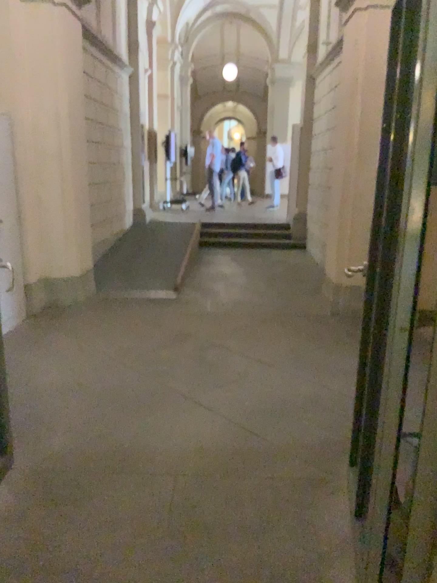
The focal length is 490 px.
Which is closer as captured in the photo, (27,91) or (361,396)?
(361,396)

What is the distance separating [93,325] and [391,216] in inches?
140

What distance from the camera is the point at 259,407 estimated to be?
3082 millimetres

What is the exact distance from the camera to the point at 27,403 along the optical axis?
3.06m

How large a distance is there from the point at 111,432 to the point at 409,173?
214cm

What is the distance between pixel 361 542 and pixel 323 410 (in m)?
1.42

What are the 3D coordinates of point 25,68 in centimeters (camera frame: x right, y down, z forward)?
(-173, -194, 440)

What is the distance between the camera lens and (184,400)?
315cm

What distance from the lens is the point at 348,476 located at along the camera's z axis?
7.73ft

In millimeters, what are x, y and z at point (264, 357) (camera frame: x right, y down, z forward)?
(368, 575, 3895)

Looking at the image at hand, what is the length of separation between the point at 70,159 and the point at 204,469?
12.0ft

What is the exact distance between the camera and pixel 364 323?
7.34ft

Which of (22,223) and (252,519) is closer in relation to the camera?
(252,519)

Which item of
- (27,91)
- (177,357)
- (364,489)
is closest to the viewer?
(364,489)

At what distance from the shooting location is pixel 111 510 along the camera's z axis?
2.14 m

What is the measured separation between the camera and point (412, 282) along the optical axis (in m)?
1.38

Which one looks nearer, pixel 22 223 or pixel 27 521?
pixel 27 521

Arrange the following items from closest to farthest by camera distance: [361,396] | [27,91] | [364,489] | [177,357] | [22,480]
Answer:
1. [364,489]
2. [361,396]
3. [22,480]
4. [177,357]
5. [27,91]

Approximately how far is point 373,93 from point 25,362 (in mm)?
3861

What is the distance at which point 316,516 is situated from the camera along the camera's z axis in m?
2.12

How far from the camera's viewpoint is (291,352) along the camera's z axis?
3994 millimetres

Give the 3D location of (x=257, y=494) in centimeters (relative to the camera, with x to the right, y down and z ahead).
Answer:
(18, 96, 226)

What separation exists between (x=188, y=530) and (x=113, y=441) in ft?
2.60
